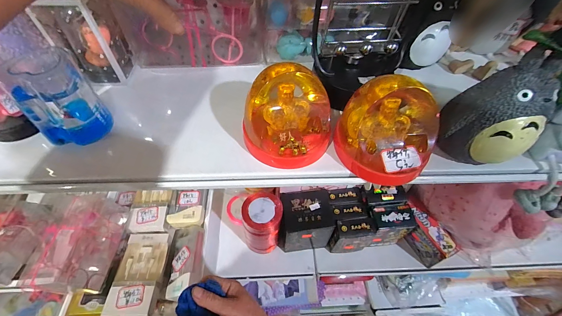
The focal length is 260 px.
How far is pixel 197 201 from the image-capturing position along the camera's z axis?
611mm

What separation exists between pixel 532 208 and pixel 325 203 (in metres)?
0.325

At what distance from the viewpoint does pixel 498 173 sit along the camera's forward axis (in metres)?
0.268

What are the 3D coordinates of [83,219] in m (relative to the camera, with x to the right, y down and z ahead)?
(-0.404, 0.126, 0.523)

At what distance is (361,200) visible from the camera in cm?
56.8

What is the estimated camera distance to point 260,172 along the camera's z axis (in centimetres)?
26.3

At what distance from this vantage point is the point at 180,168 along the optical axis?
0.849 ft

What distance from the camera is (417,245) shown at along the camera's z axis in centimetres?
59.7

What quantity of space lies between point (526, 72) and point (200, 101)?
1.060 feet

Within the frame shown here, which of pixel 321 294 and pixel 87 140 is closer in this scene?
pixel 87 140

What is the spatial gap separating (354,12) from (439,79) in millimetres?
152

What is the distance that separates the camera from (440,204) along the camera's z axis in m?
0.523

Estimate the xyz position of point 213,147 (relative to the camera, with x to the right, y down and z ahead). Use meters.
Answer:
(-0.074, -0.012, 0.278)

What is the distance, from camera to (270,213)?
20.59 inches

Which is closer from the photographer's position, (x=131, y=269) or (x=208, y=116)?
(x=208, y=116)

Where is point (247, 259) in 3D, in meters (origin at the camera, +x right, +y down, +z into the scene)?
(-0.079, 0.238, 0.601)

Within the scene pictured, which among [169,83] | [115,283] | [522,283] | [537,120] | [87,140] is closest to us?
[537,120]

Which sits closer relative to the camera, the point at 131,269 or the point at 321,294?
the point at 131,269

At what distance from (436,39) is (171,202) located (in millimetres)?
601

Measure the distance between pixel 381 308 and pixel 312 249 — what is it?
42.5 centimetres

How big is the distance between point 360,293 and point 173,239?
64.5 cm

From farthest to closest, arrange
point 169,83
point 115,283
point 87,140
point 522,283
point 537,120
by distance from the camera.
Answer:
point 522,283 → point 115,283 → point 169,83 → point 87,140 → point 537,120

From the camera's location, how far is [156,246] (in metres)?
0.561
